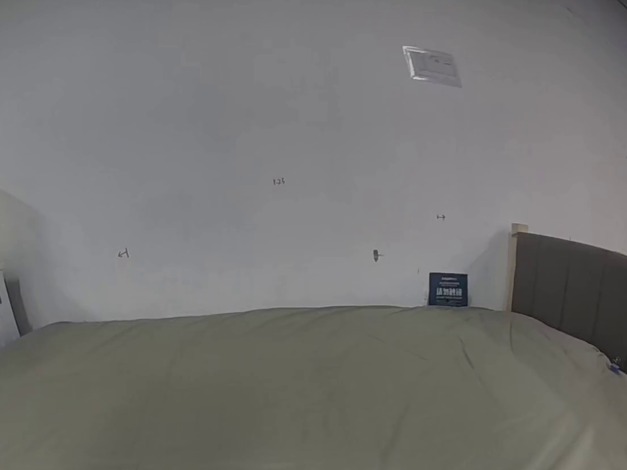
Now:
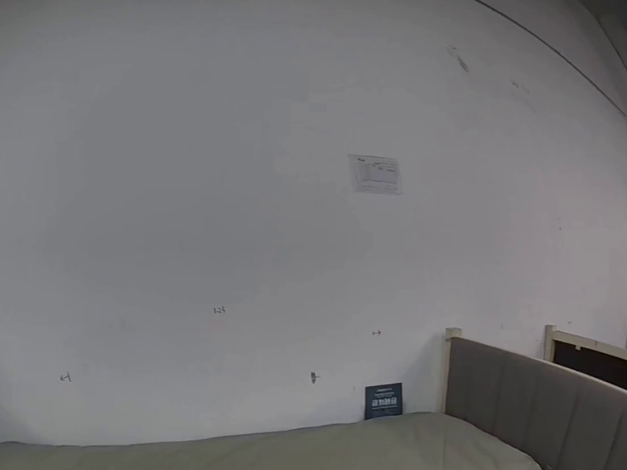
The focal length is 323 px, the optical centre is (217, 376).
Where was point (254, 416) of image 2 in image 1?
[314, 292]
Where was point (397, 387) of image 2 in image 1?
[463, 278]
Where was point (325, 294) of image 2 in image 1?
[386, 172]
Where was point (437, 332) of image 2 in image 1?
[503, 228]
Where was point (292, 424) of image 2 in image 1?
[353, 304]
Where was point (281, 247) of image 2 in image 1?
[339, 124]
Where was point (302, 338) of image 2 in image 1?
[363, 214]
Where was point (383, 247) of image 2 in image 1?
[444, 133]
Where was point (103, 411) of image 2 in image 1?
[160, 285]
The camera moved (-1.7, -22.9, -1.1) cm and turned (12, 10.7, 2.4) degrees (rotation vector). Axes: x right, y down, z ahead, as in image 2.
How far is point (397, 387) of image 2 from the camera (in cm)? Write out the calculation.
Same point in image 1: (463, 278)
Lens distortion: too large to triangulate
Depth by eye ≈ 122.2 cm
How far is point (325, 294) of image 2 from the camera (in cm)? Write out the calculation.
Same point in image 1: (386, 172)
Lens distortion: too large to triangulate
Depth by eye ≈ 114.0 cm
